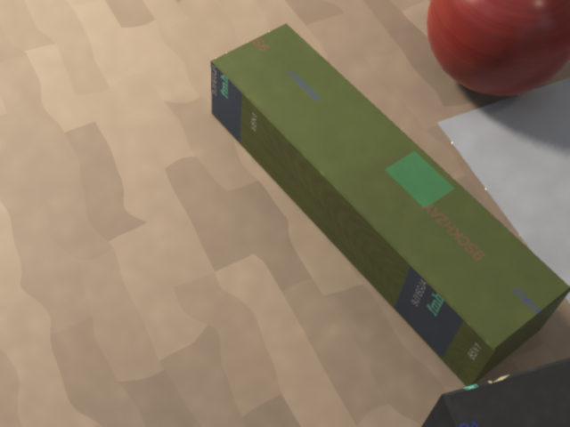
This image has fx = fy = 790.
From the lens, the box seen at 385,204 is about 12.5 in away.
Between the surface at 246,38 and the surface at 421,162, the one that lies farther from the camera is the surface at 246,38.
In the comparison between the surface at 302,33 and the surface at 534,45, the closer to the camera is the surface at 534,45.
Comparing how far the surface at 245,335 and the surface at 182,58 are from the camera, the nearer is the surface at 245,335.
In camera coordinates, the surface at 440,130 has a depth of 15.5 in.
